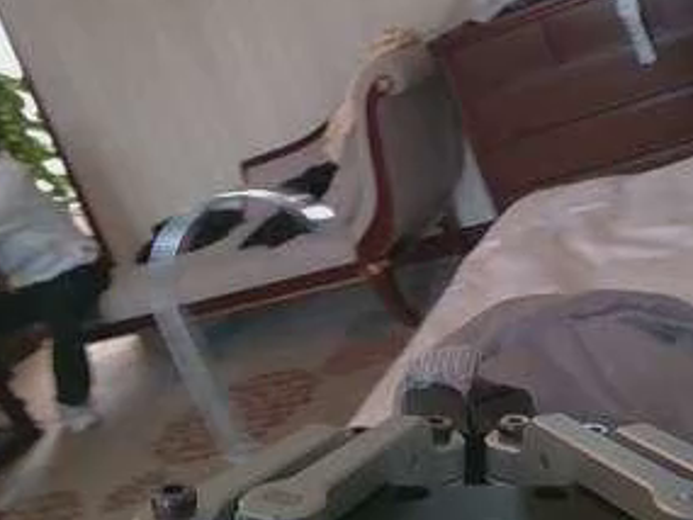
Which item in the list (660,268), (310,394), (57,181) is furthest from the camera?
(57,181)

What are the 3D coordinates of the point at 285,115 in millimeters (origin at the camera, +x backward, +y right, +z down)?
(-4120, -260, -631)

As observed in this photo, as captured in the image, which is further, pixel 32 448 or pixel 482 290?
pixel 32 448

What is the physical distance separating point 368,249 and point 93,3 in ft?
6.335

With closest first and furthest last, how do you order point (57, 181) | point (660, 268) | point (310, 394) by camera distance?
point (660, 268) < point (310, 394) < point (57, 181)

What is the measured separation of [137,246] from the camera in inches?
184.89

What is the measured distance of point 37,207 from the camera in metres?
3.841

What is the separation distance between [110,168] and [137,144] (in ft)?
0.691

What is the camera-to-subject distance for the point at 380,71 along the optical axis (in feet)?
10.082

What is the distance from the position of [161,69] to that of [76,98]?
0.515 m

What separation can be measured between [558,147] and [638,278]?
6.702 feet

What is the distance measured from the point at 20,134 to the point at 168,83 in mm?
1117

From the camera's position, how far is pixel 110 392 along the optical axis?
401.2 centimetres

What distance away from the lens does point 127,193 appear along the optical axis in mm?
4616

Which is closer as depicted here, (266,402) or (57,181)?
(266,402)

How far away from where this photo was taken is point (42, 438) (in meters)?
3.804

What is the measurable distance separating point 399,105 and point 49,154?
237.1cm

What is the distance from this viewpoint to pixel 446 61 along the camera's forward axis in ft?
10.553

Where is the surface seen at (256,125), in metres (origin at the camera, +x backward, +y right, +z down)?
(-4.197, -0.392, -0.599)

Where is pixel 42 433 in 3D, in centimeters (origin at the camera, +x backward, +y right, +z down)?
(-382.9, -117.1, 66.7)

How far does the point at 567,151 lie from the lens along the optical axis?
3166 mm

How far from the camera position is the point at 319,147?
4.000 meters
